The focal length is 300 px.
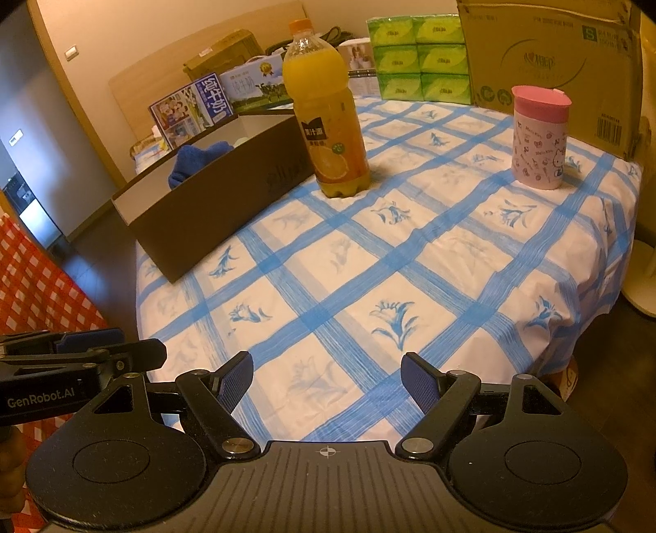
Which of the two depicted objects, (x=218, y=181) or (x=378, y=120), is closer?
(x=218, y=181)

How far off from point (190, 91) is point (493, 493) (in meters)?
1.25

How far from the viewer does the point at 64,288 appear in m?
0.65

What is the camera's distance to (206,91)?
92.0 cm

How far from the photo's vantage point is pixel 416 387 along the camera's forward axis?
4.38 inches

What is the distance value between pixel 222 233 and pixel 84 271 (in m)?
2.32

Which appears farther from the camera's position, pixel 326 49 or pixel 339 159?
pixel 339 159

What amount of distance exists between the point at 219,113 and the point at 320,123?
0.86 metres

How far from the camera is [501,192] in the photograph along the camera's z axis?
14.51 inches

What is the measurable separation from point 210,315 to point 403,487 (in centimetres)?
35.6

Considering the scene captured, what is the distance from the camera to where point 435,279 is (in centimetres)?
31.1

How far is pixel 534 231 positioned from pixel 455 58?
54.5cm

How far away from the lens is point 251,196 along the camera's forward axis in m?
0.47

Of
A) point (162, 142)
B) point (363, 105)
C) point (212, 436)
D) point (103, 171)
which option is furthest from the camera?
point (103, 171)

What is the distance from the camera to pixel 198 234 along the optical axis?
42.6cm

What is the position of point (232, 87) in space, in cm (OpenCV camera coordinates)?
(-37.0, -76.4, 97.2)

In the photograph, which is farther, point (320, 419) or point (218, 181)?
point (218, 181)

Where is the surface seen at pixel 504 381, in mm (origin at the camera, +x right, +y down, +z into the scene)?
(155, 86, 227)

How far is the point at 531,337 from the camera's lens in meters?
0.24

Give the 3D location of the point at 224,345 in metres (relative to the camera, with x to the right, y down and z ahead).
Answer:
(-0.115, 0.069, 0.324)

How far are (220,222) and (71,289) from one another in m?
0.64

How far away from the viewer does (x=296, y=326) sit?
31.8cm

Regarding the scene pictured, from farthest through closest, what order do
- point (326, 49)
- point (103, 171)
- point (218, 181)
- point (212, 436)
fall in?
point (103, 171)
point (218, 181)
point (326, 49)
point (212, 436)
